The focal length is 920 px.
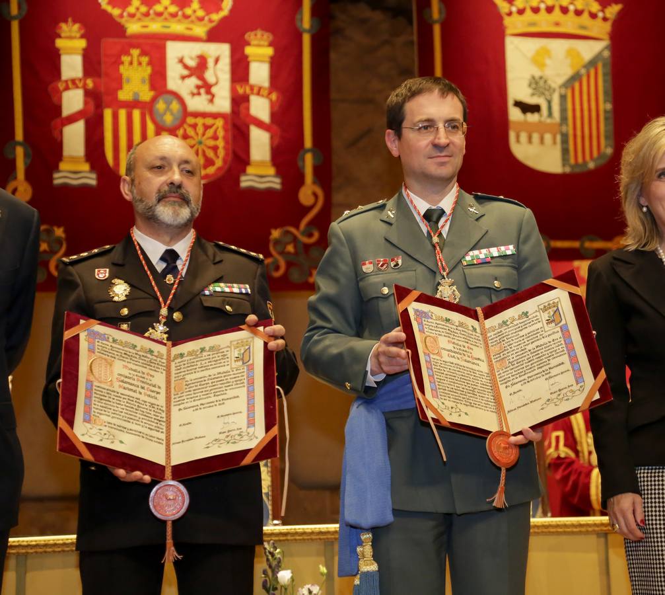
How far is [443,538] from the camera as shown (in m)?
2.33

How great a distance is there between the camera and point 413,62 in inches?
213

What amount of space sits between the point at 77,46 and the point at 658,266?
3364mm

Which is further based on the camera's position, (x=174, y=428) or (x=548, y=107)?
(x=548, y=107)

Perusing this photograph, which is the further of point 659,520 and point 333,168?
point 333,168

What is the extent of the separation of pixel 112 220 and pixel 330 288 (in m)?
2.41

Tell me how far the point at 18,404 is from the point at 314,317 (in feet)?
9.35

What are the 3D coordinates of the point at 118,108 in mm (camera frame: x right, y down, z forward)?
(-1106, -978, 4773)

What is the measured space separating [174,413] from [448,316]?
780 millimetres

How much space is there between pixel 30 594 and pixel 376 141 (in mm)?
3065

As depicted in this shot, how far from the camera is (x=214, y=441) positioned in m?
2.44

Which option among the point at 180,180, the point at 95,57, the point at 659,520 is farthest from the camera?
the point at 95,57

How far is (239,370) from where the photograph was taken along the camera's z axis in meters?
2.52

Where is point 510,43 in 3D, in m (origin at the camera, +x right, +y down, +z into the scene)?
(0.98, -1.40, 5.08)

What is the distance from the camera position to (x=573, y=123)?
506cm

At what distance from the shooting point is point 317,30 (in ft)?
16.4

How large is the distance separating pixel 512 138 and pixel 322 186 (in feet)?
3.50

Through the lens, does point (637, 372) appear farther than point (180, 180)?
No

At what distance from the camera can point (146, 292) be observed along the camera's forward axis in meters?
2.75

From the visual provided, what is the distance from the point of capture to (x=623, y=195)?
8.75 ft

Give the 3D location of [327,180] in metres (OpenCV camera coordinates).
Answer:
(-0.03, -0.62, 4.93)

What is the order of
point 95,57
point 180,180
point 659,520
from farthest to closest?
1. point 95,57
2. point 180,180
3. point 659,520

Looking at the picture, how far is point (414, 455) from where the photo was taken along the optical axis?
2357 mm
